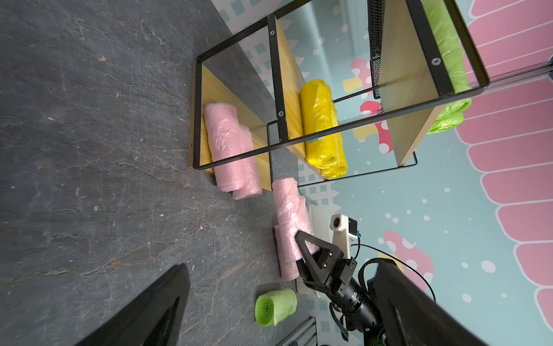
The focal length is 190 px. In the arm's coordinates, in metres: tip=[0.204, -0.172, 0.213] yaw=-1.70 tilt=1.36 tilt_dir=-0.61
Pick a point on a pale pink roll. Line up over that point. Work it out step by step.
Pale pink roll: at (221, 119)
Spot straight below the gripper: (67, 289)
Gap right in the picture ≈ 0.073 m
Gap up in the picture ≈ 0.237 m
Picture right, in the arm's axes = (cos(yaw), sin(yaw)) = (cos(-1.70), sin(-1.70)) = (-0.129, -0.992)
Picture up, in the arm's axes = (-sin(yaw), cos(yaw)) = (0.992, -0.129)
Move = gap right × picture right + gap up × picture up = 0.073 × (-0.129, -0.992) + 0.237 × (0.992, -0.129) = (0.226, -0.103) m
New position = tip + move = (0.204, -0.172) + (0.226, -0.103) = (0.430, -0.275) m
Distance to move = √(0.226² + (-0.103)²) = 0.248 m
Lined up before the move (within 0.02 m)? 0.248 ≥ 0.02, so no
